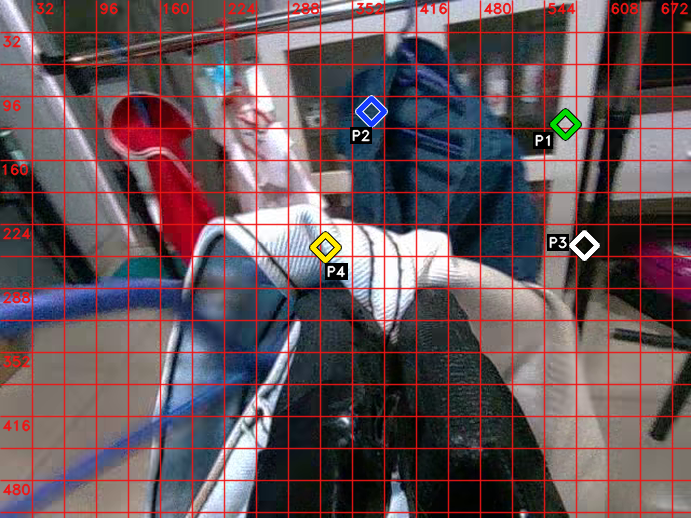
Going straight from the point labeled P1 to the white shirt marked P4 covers 962 millimetres.
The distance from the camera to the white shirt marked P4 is 89 millimetres.
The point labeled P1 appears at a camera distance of 893 millimetres.
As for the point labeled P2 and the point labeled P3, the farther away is the point labeled P3.
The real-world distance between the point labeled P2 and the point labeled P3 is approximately 359 millimetres.
